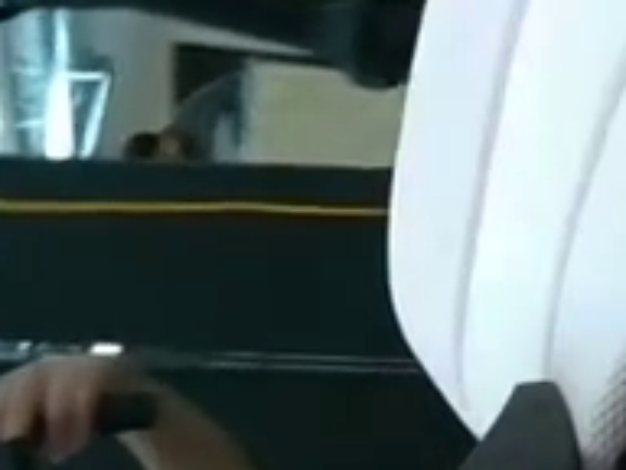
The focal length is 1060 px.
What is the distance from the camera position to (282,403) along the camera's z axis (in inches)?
87.37

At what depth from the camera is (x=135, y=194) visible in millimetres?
2497

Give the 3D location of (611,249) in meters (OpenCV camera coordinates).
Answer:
(0.028, 0.001, 0.095)

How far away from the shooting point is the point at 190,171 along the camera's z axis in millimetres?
2569

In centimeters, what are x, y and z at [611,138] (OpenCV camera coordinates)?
(2.9, -0.9, 9.9)

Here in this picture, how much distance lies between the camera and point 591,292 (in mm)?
96

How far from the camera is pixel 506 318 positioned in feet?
0.365

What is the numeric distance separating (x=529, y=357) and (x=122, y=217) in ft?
7.833

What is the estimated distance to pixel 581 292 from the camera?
3.87 inches

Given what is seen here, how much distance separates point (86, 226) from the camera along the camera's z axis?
7.917 feet

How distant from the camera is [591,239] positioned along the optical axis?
9.8 cm

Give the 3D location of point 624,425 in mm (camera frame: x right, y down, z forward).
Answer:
(27, 16, 87)

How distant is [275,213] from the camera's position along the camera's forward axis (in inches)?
99.70
